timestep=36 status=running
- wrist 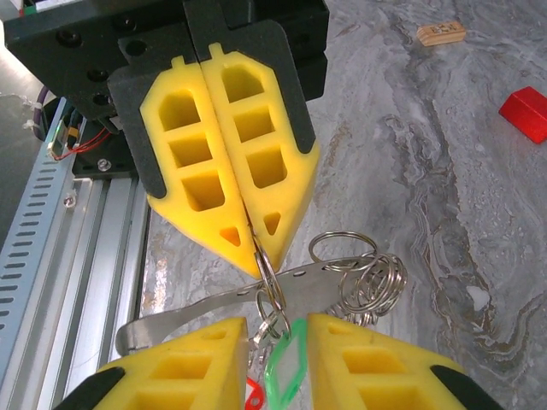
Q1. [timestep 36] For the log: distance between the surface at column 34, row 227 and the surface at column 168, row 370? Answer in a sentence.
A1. In the real scene, the surface at column 34, row 227 and the surface at column 168, row 370 are separated by 33.2 centimeters, point to point.

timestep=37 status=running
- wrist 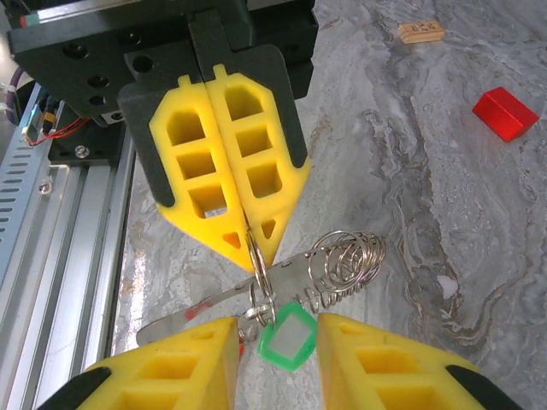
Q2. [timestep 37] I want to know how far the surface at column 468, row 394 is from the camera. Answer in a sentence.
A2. The distance between the lens and the surface at column 468, row 394 is 5.5 centimeters.

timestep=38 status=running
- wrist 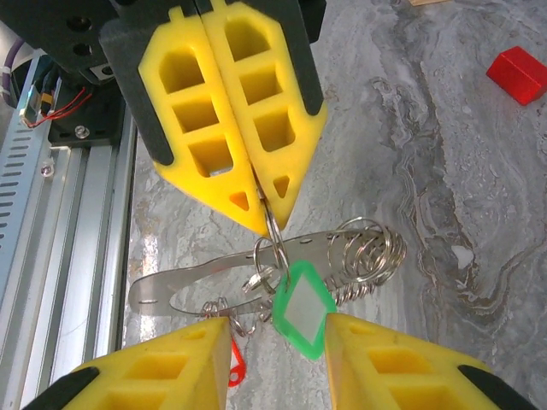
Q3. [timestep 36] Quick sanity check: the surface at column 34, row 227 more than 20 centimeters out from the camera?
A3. yes

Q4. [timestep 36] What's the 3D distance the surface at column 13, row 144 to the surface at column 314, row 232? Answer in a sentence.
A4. The surface at column 13, row 144 and the surface at column 314, row 232 are 35.8 centimeters apart.

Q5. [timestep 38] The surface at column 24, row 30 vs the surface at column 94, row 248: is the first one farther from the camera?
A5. no

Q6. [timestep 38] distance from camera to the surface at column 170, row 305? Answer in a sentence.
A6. The z-distance from the camera to the surface at column 170, row 305 is 26.9 centimeters.

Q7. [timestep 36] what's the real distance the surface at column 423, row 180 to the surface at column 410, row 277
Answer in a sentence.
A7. The vector from the surface at column 423, row 180 to the surface at column 410, row 277 has a length of 11.3 centimeters.

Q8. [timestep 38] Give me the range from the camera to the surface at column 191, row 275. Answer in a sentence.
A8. Judging by eye, the surface at column 191, row 275 is 28.1 centimeters from the camera.

